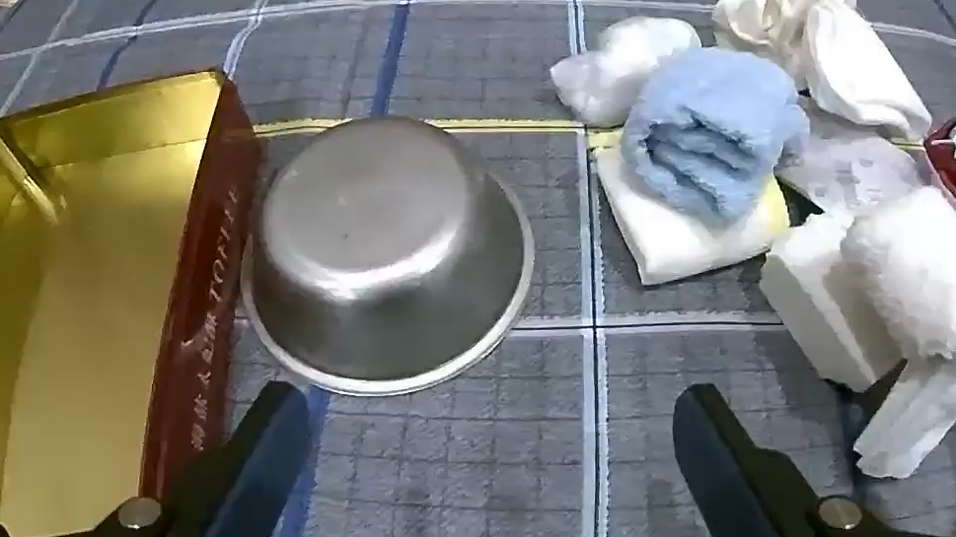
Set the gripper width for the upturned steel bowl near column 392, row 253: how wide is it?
113 millimetres.
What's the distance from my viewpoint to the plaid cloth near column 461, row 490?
195 millimetres.
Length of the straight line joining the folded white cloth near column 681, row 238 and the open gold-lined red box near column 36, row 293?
309 millimetres.
